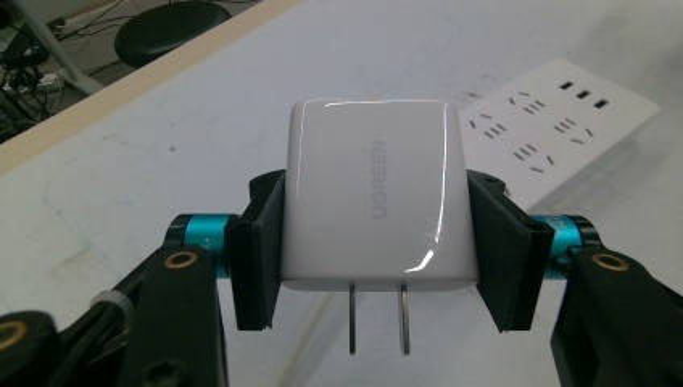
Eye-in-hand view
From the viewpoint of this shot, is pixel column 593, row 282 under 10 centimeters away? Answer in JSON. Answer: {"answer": true}
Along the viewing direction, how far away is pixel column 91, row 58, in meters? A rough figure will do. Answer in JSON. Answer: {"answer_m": 1.61}
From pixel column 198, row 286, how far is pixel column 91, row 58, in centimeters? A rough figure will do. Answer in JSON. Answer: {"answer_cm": 203}
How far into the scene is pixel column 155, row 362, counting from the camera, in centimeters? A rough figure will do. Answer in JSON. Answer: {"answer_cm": 5}
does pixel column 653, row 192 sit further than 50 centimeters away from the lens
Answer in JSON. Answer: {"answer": false}
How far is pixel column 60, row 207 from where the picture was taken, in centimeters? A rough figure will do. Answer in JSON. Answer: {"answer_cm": 26}
